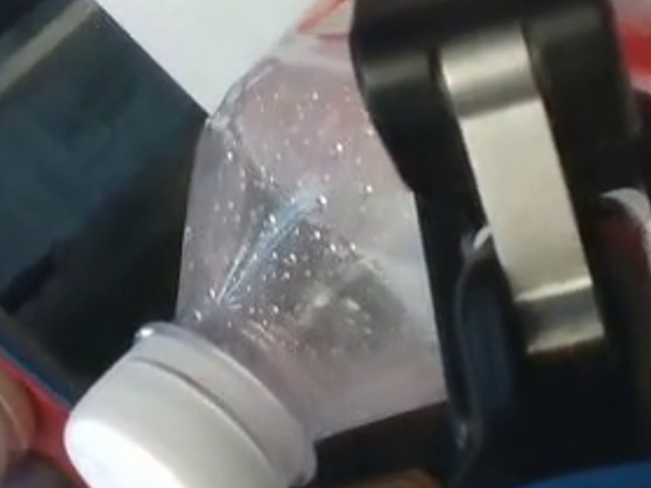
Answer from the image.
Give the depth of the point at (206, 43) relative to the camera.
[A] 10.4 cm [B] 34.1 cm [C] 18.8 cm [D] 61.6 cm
[D]
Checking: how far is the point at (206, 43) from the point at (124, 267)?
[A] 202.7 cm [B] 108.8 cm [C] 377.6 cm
[B]
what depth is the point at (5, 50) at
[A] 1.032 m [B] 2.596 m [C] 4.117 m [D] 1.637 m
[D]
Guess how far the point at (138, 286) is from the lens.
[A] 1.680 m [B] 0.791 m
[A]
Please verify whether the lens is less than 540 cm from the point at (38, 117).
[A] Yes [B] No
[A]
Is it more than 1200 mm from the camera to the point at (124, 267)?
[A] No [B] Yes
[B]
